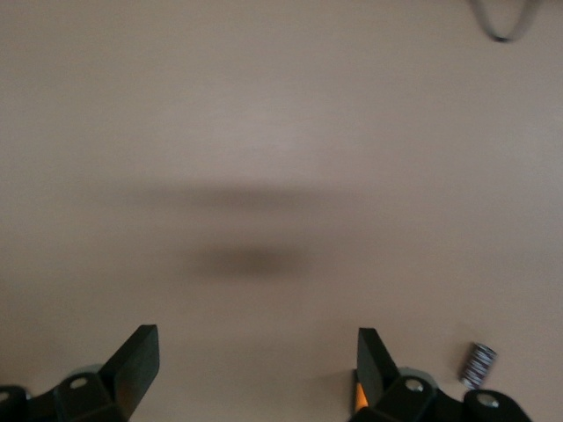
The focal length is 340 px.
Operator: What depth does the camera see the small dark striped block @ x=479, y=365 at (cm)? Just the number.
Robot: 48.3
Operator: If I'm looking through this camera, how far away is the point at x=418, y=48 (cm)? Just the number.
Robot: 42.8
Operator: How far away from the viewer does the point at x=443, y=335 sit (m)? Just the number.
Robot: 0.496
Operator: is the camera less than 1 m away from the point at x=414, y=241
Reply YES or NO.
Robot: YES
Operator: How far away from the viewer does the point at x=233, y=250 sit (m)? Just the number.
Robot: 0.450
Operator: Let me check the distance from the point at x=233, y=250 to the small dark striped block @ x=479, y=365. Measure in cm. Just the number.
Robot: 38.8
